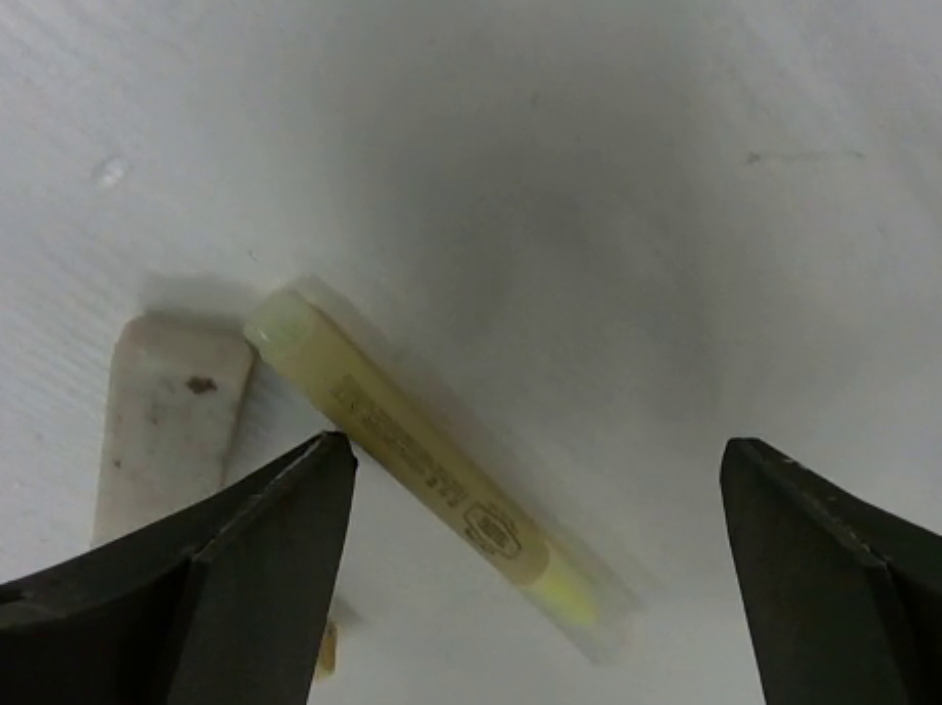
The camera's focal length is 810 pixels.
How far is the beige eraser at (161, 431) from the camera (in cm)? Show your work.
Real size ≈ 2.0 cm
Endpoints: (105, 425), (233, 439)
Apparent size = √((233 − 105)² + (439 − 425)²) = 129 px
Depth = focal length × real size / apparent size = 810 × 2.0 / 129 = 12.6 cm
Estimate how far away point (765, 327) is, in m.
0.147
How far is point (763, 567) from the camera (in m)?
0.120
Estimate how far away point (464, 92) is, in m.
0.114
